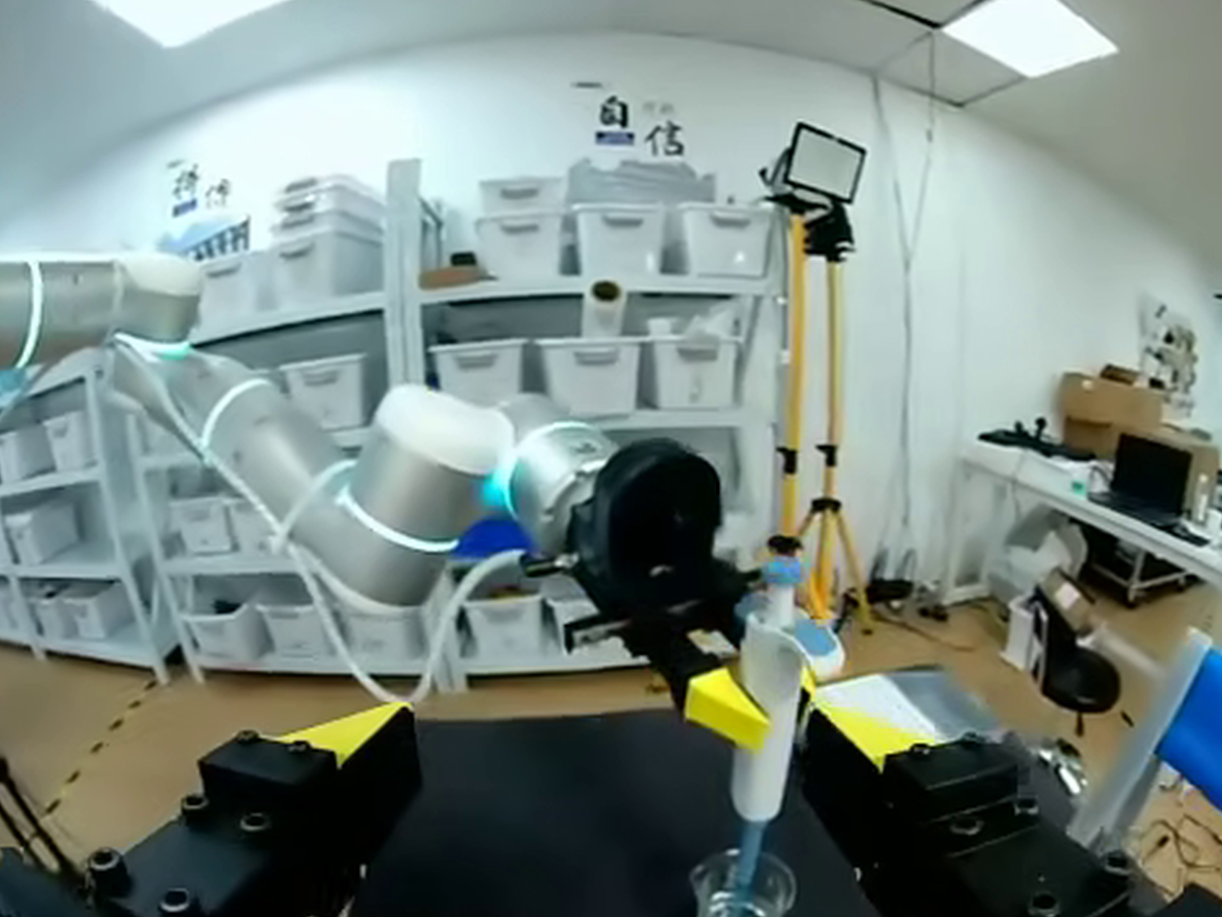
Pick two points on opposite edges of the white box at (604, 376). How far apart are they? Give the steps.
Physical span ~ 26.0 cm
Endpoints: (547, 376), (638, 376)
Span in pixels = 638 - 547 = 91 px
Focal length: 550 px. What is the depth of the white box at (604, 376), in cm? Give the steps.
Depth = focal length * physical span / span in pixels = 550 * 26.0 / 91 = 157.1 cm
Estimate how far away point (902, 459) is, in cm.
232.0
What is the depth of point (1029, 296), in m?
2.172
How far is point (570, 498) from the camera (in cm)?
35.4
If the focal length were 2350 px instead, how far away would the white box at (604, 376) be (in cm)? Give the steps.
Depth = focal length * physical span / span in pixels = 2350 * 26.0 / 91 = 671.4 cm
